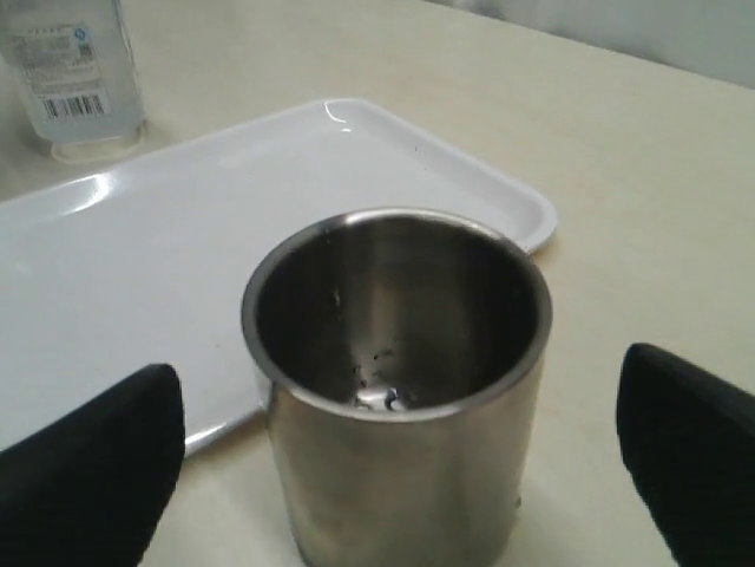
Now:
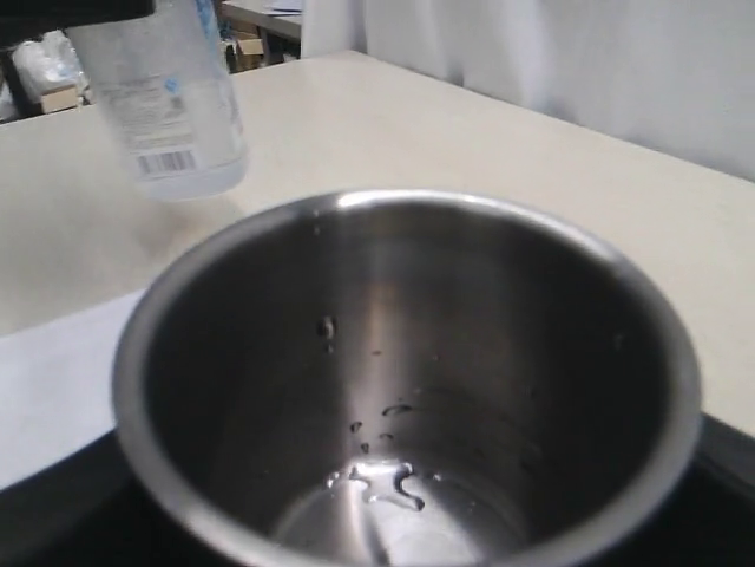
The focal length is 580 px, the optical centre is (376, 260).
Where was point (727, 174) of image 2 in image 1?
[640, 60]
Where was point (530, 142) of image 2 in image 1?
[464, 39]
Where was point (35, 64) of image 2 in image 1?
out of view
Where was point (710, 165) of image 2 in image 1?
[625, 54]
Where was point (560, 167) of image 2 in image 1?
[494, 59]
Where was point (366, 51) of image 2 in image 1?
out of view
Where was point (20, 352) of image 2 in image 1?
out of view
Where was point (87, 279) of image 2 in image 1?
[44, 167]
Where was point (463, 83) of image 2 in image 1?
out of view
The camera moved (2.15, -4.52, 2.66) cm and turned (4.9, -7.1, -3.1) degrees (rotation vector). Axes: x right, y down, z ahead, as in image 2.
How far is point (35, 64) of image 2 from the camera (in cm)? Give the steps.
In image 1: out of view, so can't triangulate
Estimated depth ~ 278.3 cm
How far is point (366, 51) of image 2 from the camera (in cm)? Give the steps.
In image 1: out of view, so can't triangulate
Estimated depth ~ 78.1 cm
